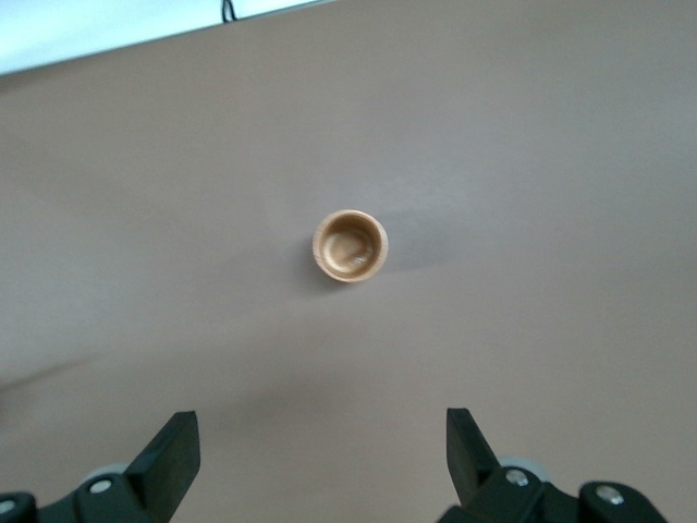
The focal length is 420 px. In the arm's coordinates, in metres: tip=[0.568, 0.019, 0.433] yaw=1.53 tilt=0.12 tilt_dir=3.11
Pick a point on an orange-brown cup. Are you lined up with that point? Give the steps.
Orange-brown cup: pixel (350, 242)
Where the gripper would land: (341, 308)
Gap right in the picture ~ 0.013 m
Gap up in the picture ~ 0.091 m
Picture right, in the arm's axes = (cos(yaw), sin(yaw)) = (cos(1.53), sin(1.53)) = (0.041, 0.999)
Picture up, in the arm's axes = (-sin(yaw), cos(yaw)) = (-0.999, 0.041)
Move = gap right * picture right + gap up * picture up = 0.013 * (0.041, 0.999) + 0.091 * (-0.999, 0.041) = (-0.090, 0.017) m
Target = tip + move = (0.568, 0.019) + (-0.090, 0.017) = (0.478, 0.036) m
Distance to move = sqrt((-0.090)**2 + 0.017**2) = 0.092 m
Lined up (within 0.02 m)? 0.092 >= 0.02, so no
